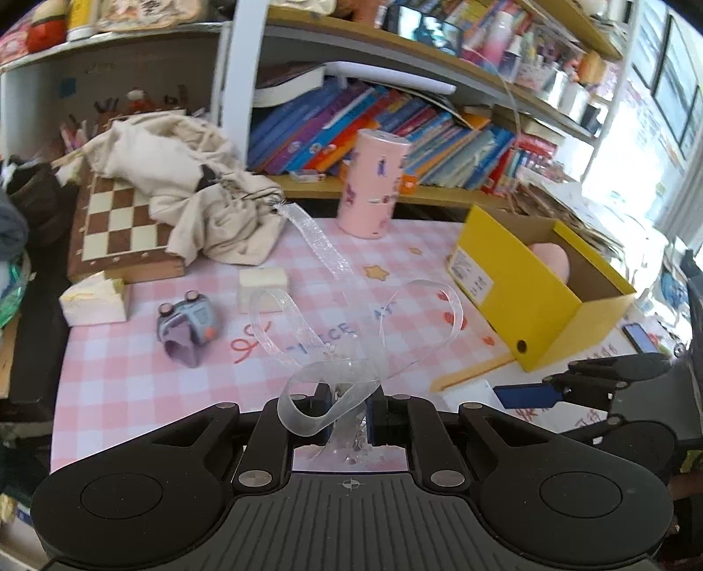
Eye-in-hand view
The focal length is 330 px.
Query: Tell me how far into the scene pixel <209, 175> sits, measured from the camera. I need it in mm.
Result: 344
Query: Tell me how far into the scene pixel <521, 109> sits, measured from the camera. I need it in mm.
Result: 682
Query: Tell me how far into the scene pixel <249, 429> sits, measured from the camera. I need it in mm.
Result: 87
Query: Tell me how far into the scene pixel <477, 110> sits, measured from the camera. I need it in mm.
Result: 663
